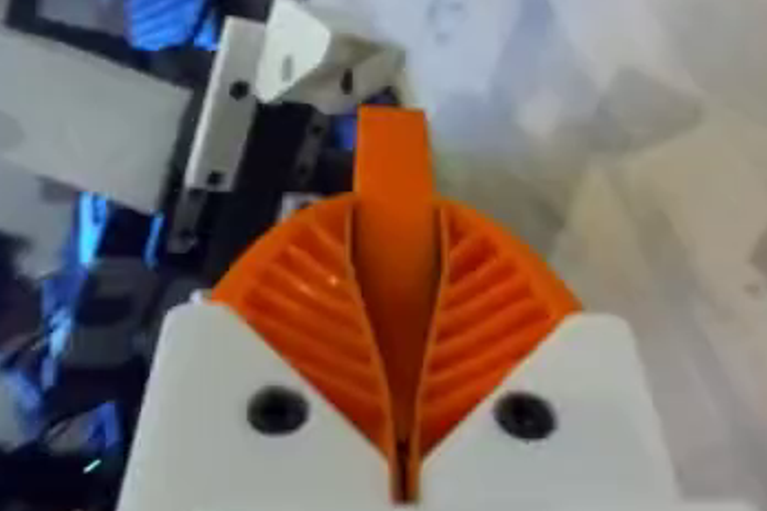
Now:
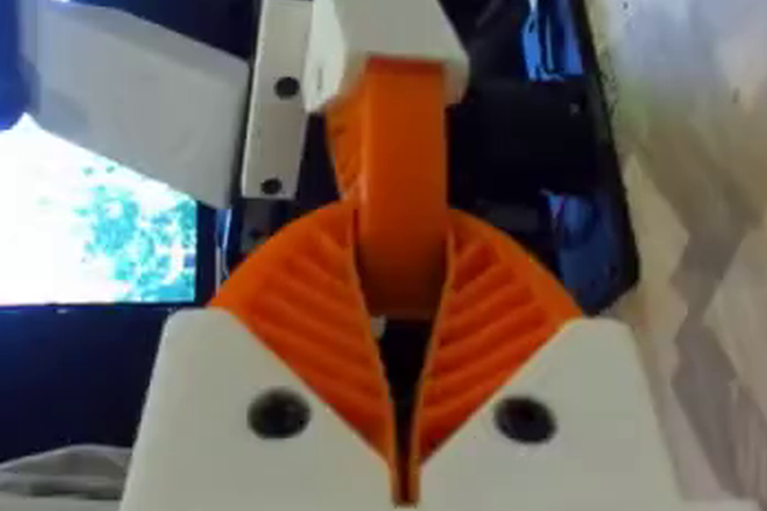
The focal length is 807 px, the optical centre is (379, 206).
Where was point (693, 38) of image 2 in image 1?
[495, 107]
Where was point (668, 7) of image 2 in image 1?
[473, 88]
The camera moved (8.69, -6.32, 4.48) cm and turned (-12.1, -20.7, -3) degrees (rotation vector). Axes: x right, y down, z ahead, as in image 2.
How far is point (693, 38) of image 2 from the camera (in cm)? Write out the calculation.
Match in image 1: (495, 107)
Lens distortion: small
Corrected for the turn = (495, 107) rotated by (12.1, 20.7, 3) degrees = (853, -86)
Disparity in x = 853 - 693 = 160 px
Pixels from centre = 853 - 379 = 474 px
Depth = (focal length * move right - pixels from centre * move ahead) / disparity = (807 * 8.69 - 474 * 4.48) / 160 = (7012.83 - 2123.52) / 160 = 4889.31 / 160 = 30.6 cm
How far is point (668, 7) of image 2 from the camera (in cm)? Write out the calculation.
Match in image 1: (473, 88)
Lens distortion: small
Corrected for the turn = (473, 88) rotated by (12.1, 20.7, 3) degrees = (826, -108)
Disparity in x = 826 - 668 = 158 px
Pixels from centre = 826 - 379 = 447 px
Depth = (focal length * move right - pixels from centre * move ahead) / disparity = (807 * 8.69 - 447 * 4.48) / 158 = (7012.83 - 2002.56) / 158 = 5010.27 / 158 = 31.7 cm
